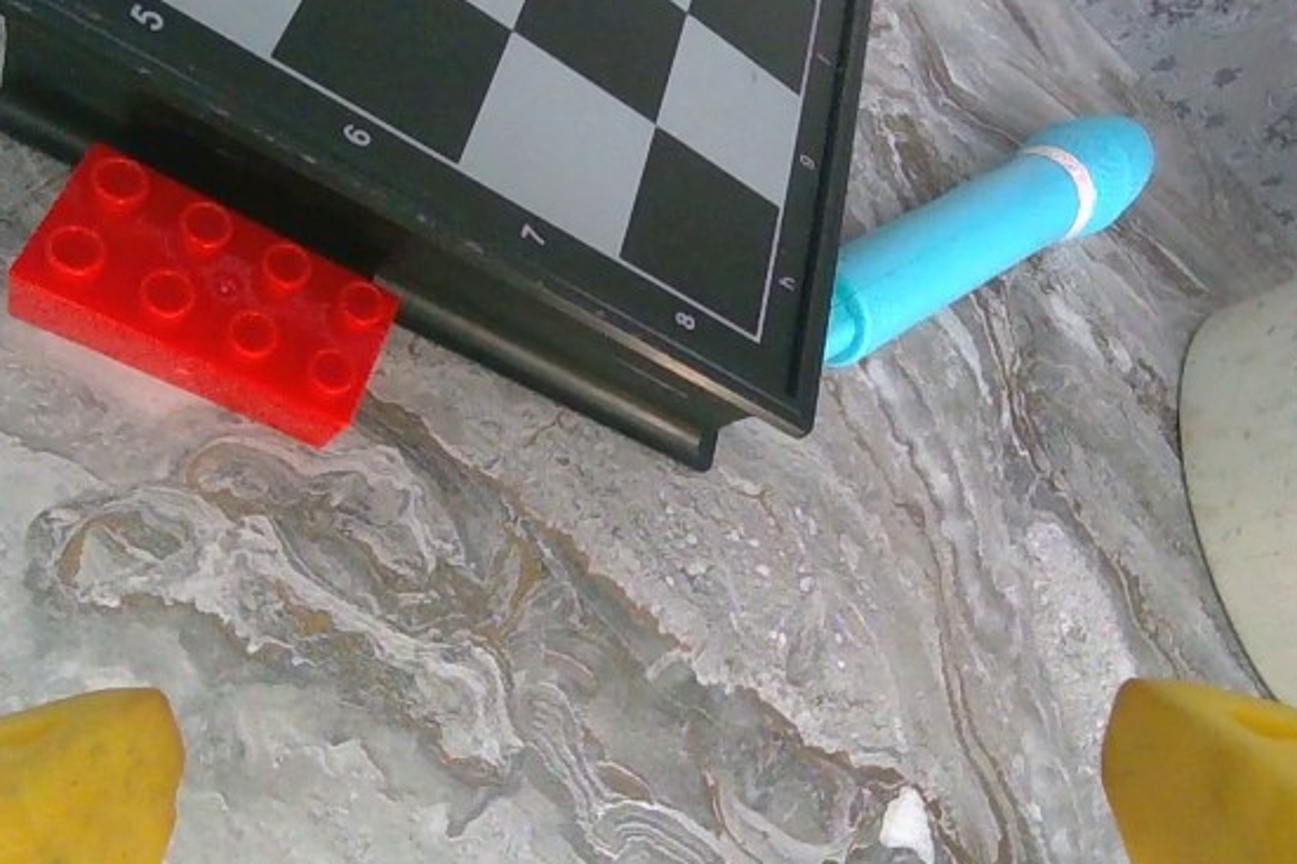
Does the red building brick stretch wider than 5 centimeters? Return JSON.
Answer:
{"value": false}
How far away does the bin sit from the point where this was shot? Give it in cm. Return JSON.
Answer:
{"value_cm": 35.5}
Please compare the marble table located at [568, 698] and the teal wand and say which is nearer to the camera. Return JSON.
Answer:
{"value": "marble table"}
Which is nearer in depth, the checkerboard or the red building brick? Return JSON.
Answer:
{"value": "red building brick"}
